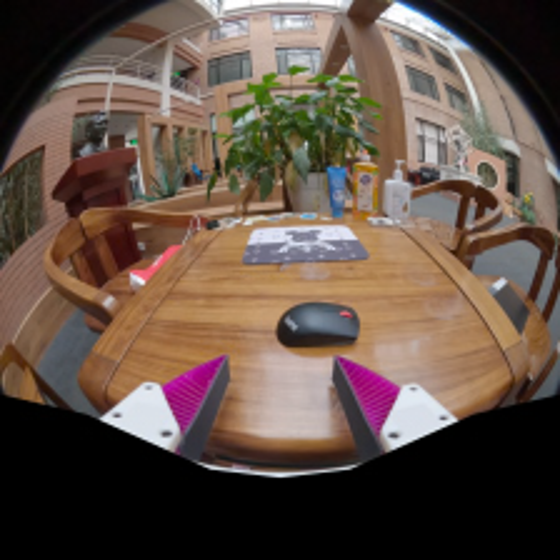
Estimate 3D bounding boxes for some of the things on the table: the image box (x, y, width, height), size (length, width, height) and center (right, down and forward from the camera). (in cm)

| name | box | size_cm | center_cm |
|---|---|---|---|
| black computer mouse | [278, 302, 82, 46] | [9.2, 4.3, 2.7] | [4.5, 5.3, 24.4] |

